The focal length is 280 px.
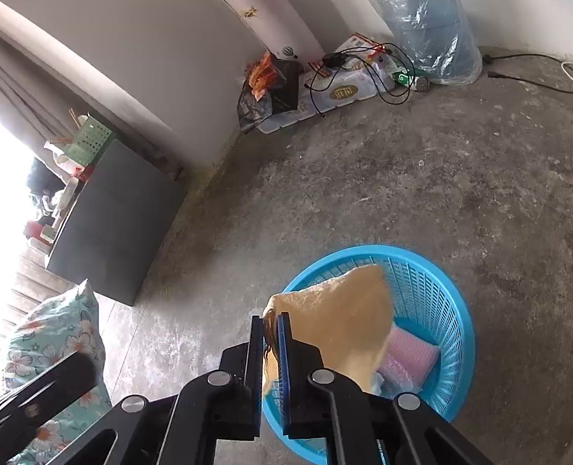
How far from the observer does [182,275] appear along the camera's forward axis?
882 millimetres

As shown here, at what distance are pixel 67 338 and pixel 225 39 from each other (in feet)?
4.086

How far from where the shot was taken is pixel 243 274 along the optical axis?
726 mm

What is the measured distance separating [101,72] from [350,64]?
0.836 m

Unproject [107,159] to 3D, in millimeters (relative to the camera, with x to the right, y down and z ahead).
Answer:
(-663, -293, 867)

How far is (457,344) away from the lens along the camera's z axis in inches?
9.22

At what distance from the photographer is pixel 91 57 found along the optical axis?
0.638m

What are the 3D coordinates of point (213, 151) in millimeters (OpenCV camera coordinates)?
(-298, -339, 1090)

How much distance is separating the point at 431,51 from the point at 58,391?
0.935 metres

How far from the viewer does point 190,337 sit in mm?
719

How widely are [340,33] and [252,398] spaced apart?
3.845ft

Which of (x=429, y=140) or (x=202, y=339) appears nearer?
(x=429, y=140)

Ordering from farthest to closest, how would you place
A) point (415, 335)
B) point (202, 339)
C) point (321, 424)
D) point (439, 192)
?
point (202, 339) > point (439, 192) > point (415, 335) > point (321, 424)

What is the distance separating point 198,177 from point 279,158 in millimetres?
454

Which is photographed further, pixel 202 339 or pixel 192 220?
pixel 192 220

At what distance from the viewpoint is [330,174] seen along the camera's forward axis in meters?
0.725

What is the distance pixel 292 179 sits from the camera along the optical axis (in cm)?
79.9

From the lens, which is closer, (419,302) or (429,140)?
(419,302)

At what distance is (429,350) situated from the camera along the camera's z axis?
361 millimetres

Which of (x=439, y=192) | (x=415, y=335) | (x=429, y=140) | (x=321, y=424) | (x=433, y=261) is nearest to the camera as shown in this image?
(x=321, y=424)

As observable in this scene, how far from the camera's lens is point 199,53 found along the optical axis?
93.9cm

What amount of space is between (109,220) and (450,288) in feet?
3.491

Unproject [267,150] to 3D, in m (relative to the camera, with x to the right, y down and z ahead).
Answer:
(-0.065, -0.290, 0.953)
